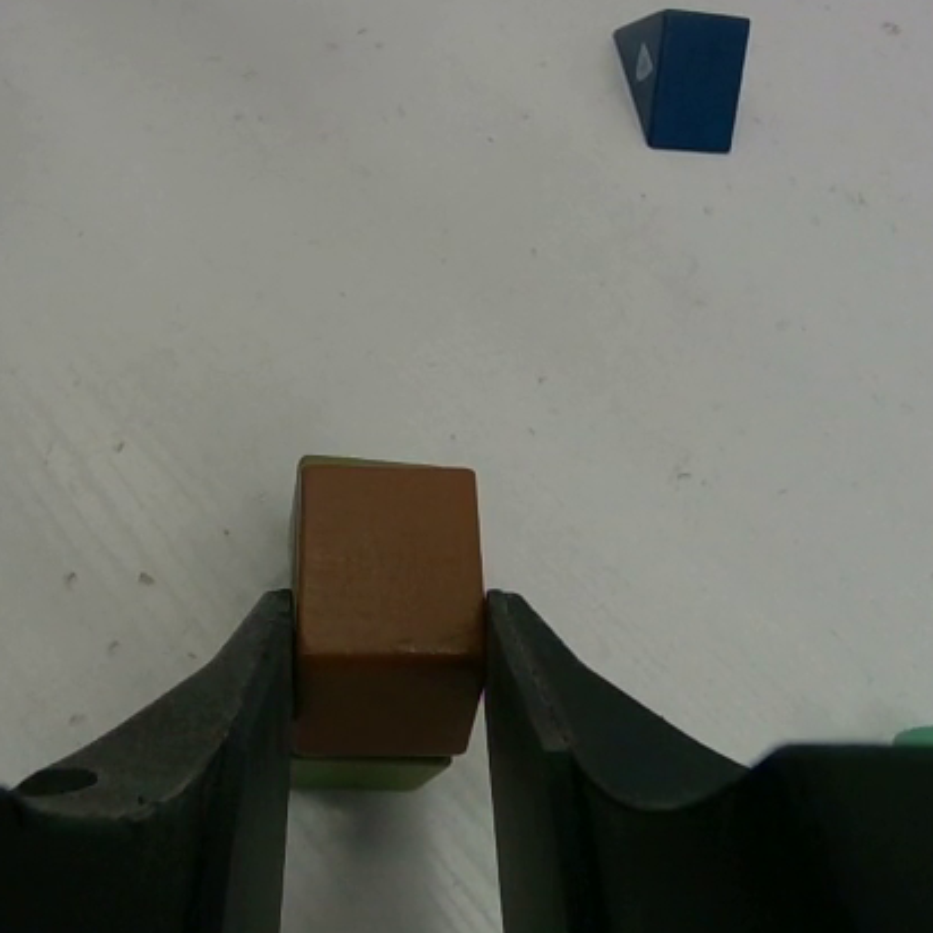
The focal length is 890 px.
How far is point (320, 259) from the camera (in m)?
0.24
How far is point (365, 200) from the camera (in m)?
0.25
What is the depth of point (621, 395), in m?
0.23
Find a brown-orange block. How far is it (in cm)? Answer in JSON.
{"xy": [390, 558], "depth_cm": 14.4}
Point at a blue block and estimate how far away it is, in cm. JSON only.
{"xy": [682, 55], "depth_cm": 28.0}
